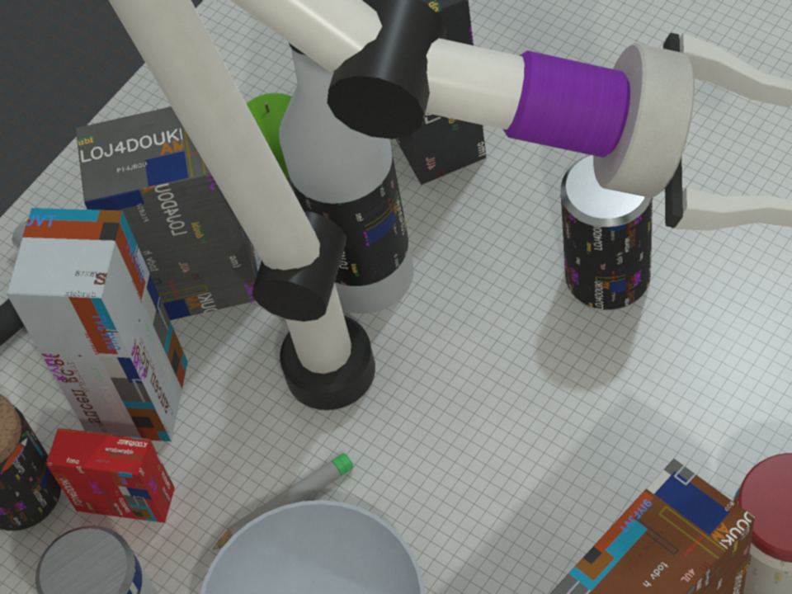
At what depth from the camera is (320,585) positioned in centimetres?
121.0

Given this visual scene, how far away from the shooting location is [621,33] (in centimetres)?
145.2

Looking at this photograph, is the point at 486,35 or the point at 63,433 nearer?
the point at 63,433

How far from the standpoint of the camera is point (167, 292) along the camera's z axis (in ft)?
4.315

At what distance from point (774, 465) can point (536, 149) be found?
39.7 cm

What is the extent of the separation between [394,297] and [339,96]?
1.459 feet

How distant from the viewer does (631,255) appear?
1.246 m

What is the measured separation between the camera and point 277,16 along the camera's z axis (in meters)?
0.882

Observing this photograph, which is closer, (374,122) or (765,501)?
(374,122)

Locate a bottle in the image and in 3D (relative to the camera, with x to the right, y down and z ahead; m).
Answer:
(347, 192), at (-0.034, -0.073, 1.196)

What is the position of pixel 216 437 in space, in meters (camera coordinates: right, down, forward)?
(-0.136, 0.106, 1.288)

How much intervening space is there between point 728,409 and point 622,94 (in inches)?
16.16

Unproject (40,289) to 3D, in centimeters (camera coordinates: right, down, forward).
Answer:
(-23.5, -0.5, 112.5)

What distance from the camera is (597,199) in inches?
47.88

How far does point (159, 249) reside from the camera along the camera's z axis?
49.89 inches

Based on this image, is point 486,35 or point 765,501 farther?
point 486,35

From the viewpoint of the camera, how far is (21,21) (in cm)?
249.7

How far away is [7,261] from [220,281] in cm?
20.1
